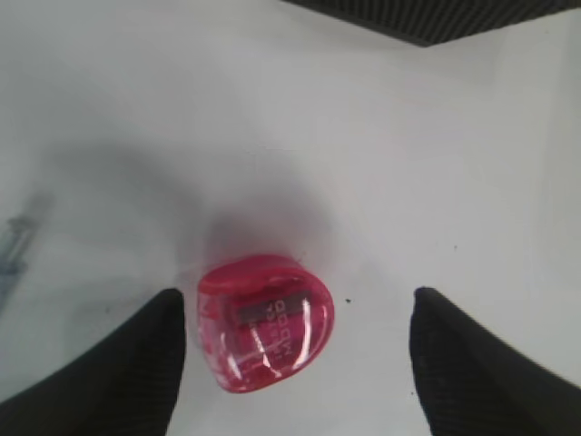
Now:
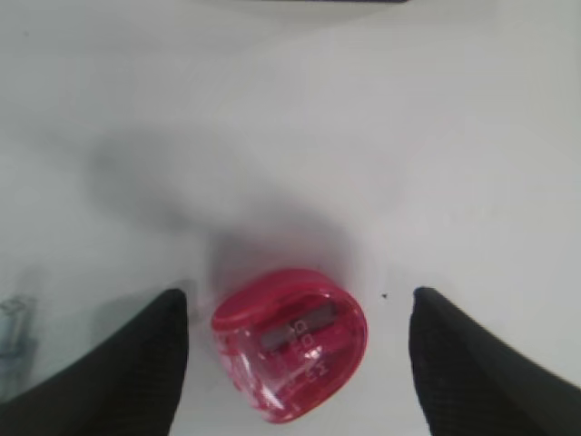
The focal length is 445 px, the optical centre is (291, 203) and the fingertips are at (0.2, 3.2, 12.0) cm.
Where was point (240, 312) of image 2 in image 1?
[224, 281]
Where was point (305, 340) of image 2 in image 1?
[280, 319]
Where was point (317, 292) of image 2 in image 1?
[298, 278]
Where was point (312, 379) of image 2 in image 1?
[278, 356]
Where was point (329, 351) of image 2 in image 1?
[297, 334]
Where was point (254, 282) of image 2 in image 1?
[240, 260]
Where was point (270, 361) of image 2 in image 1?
[243, 332]
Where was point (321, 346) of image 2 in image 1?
[290, 329]
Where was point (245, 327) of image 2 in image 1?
[227, 296]
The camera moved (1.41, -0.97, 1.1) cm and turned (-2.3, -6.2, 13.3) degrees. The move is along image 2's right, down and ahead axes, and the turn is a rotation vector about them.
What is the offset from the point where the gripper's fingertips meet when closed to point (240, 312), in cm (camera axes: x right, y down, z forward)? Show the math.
Same point in image 1: (224, 281)
Lens distortion: small
With the camera's turn undone = (224, 281) rotated by (2.3, 6.2, -13.3) degrees = (290, 270)
Disparity in x = 290 - 240 = 50 px
Pixels from centre = 290 - 291 = -1 px
Depth = (focal length * move right - pixels from centre * move ahead) / disparity = (445 * 1.41 - (-1) * 1.1) / 50 = (627.45 - (-1.1)) / 50 = 628.55 / 50 = 12.6 cm
Right of the camera = (x - centre x) * depth / focal length = (240 - 291) * 12.6 / 445 = -1.4 cm
Down from the camera = (y - centre y) * depth / focal length = (312 - 203) * 12.6 / 445 = 3.1 cm
From the fingertips = (right, down, depth) - fingertips = (-1.4, 3.1, 12.6) - (0.2, 3.2, 12.0) = (-1.6, -0.1, 0.6) cm
Between the fingers? maybe
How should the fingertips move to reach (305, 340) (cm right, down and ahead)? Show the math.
Same point in image 1: (280, 319)
Lens distortion: small
With the camera's turn undone = (280, 319) rotated by (2.3, 6.2, -13.3) degrees = (353, 295)
Disparity in x = 353 - 305 = 48 px
Pixels from centre = 353 - 291 = 62 px
Depth = (focal length * move right - pixels from centre * move ahead) / disparity = (445 * 1.41 - 62 * 1.1) / 48 = (627.45 - 68.2) / 48 = 559.25 / 48 = 11.7 cm
Right of the camera = (x - centre x) * depth / focal length = (305 - 291) * 11.7 / 445 = 0.4 cm
Down from the camera = (y - centre y) * depth / focal length = (340 - 203) * 11.7 / 445 = 3.6 cm
From the fingertips = (right, down, depth) - fingertips = (0.4, 3.6, 11.7) - (0.2, 3.2, 12.0) = (0.2, 0.4, -0.3) cm
Between the fingers? yes
